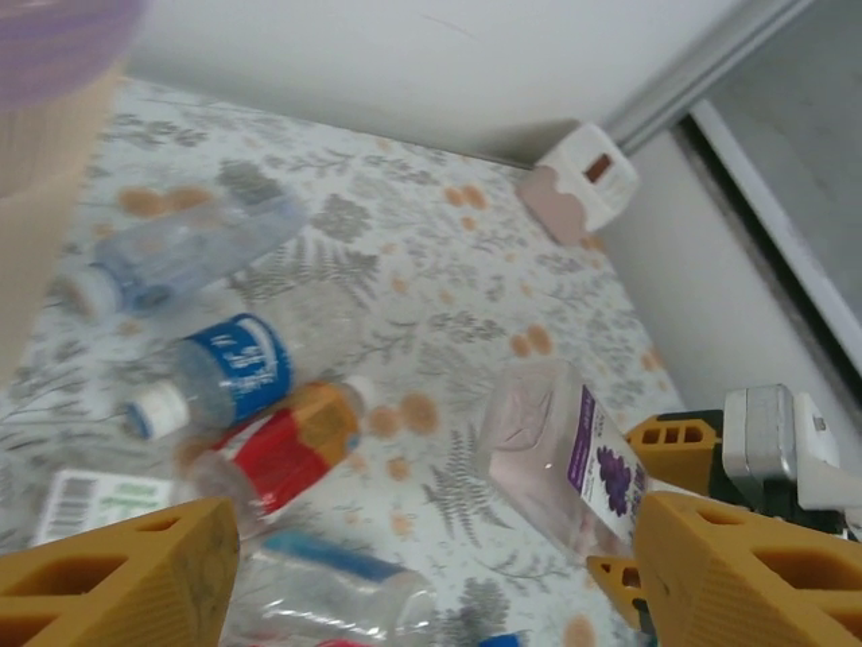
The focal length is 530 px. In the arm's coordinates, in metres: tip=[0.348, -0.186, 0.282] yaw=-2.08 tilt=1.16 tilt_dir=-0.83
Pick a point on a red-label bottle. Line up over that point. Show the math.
Red-label bottle: at (290, 452)
Going straight down, the gripper lands at: (141, 635)
Gap right in the image ≈ 0.047 m
Gap up in the image ≈ 0.093 m
Image right, in the arm's axes = (cos(yaw), sin(yaw)) = (cos(-2.08), sin(-2.08)) = (-0.487, -0.873)
Image up, in the arm's axes = (-sin(yaw), cos(yaw)) = (0.873, -0.487)
Move = gap right × image right + gap up × image up = 0.047 × (-0.487, -0.873) + 0.093 × (0.873, -0.487) = (0.058, -0.086) m
Target = tip + move = (0.348, -0.186) + (0.058, -0.086) = (0.406, -0.272) m
Length of the move = √(0.058² + (-0.086)²) = 0.104 m
Lined up before the move (within 0.02 m)? 0.104 ≥ 0.02, so no
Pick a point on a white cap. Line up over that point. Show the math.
White cap: at (160, 410)
Going straight down, the gripper lands at: (141, 635)
Gap right in the image ≈ -0.027 m (measured in the arm's xy plane; from this camera angle, the point appears right of the landing spot)
Gap up in the image ≈ 0.106 m
Image right, in the arm's axes = (cos(yaw), sin(yaw)) = (cos(-2.08), sin(-2.08)) = (-0.487, -0.873)
Image up, in the arm's axes = (-sin(yaw), cos(yaw)) = (0.873, -0.487)
Move = gap right × image right + gap up × image up = -0.027 × (-0.487, -0.873) + 0.106 × (0.873, -0.487) = (0.106, -0.028) m
Target = tip + move = (0.348, -0.186) + (0.106, -0.028) = (0.454, -0.214) m
Length of the move = √(0.106² + (-0.028)²) = 0.110 m
Lined up before the move (within 0.02 m)? 0.110 ≥ 0.02, so no
